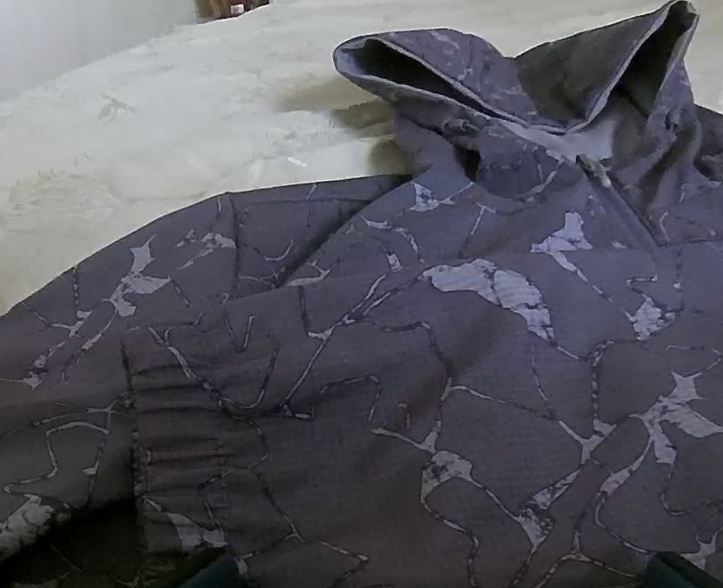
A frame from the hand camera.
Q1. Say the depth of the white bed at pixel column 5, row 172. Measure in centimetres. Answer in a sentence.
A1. Seen from the camera, the white bed at pixel column 5, row 172 lies at a depth of 36.7 cm.

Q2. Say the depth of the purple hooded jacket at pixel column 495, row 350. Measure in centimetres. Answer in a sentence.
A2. Seen from the camera, the purple hooded jacket at pixel column 495, row 350 lies at a depth of 17.8 cm.

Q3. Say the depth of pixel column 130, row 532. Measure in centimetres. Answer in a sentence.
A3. Seen from the camera, pixel column 130, row 532 lies at a depth of 14.2 cm.

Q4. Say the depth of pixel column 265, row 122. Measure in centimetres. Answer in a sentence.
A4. Seen from the camera, pixel column 265, row 122 lies at a depth of 39.1 cm.

